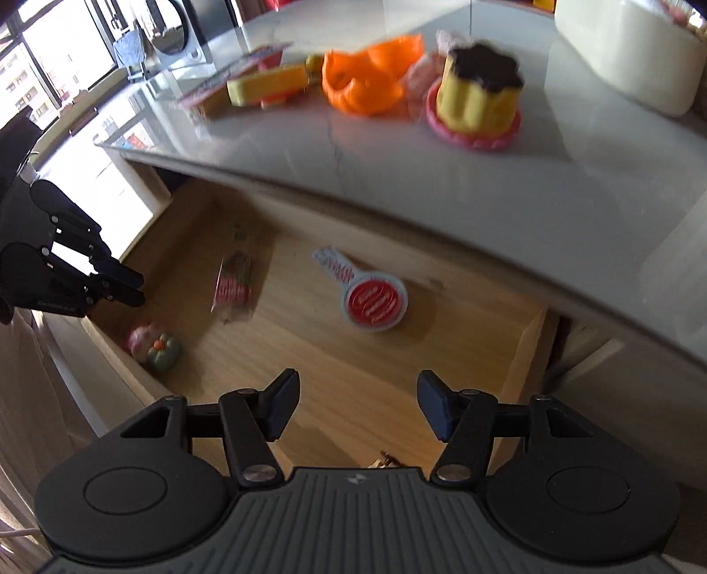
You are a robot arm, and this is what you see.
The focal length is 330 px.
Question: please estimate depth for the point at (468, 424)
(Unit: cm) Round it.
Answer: 7

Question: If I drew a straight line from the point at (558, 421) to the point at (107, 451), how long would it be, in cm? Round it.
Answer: 11

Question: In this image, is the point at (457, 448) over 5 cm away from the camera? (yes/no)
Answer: yes

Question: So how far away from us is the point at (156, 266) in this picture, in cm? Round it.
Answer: 29

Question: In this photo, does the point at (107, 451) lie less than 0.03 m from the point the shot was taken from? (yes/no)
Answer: no

